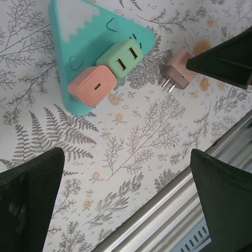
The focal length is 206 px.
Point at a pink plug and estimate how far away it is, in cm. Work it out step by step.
Position in the image: (92, 87)
Opposite edges: (78, 100), (109, 68)
Size in pixels = √((109 - 78)² + (100 - 68)²) = 45 px
Physical size ≈ 4.5 cm
Depth = focal length × physical size / size in pixels = 206 × 4.5 / 45 = 20.6 cm
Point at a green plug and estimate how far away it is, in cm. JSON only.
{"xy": [121, 59], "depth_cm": 21.0}
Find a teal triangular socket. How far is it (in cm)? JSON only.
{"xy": [63, 31], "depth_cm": 21.9}
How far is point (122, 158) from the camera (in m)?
0.306
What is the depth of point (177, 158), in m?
0.342
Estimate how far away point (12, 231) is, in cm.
8.4
